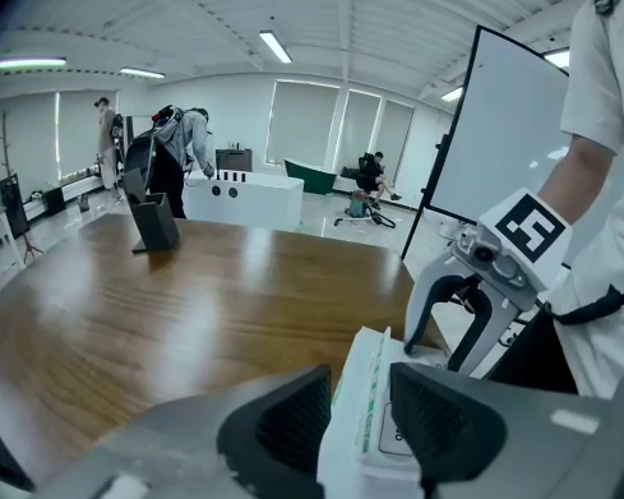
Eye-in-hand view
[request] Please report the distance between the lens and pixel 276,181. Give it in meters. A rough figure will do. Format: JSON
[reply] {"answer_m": 2.2}
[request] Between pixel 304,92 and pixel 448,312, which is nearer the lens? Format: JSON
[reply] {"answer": "pixel 448,312"}
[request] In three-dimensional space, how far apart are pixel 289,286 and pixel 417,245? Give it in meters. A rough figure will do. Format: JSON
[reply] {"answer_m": 2.9}
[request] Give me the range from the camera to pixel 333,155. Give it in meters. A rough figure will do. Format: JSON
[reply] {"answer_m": 4.4}
